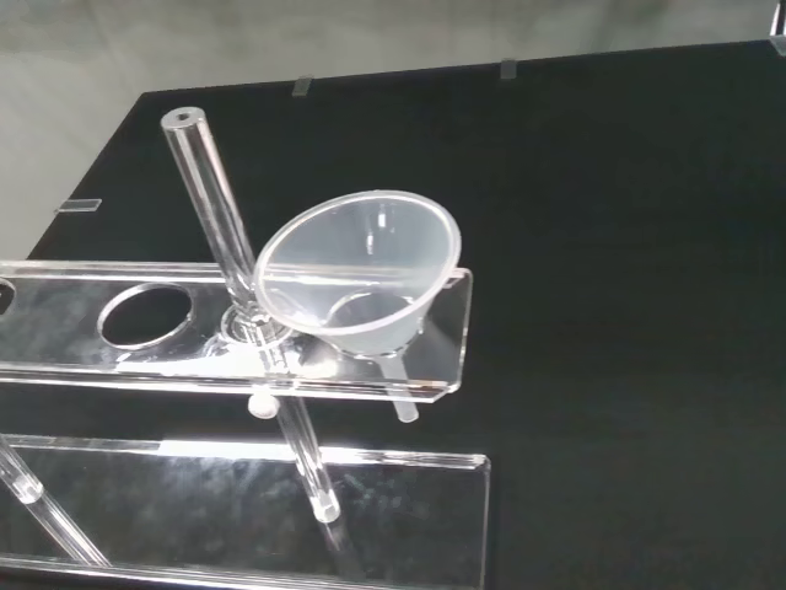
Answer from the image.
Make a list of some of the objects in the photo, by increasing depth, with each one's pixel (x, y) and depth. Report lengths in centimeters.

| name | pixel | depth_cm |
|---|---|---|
| clear acrylic rack | [365, 296] | 34.4 |
| clear plastic funnel | [360, 273] | 34.9 |

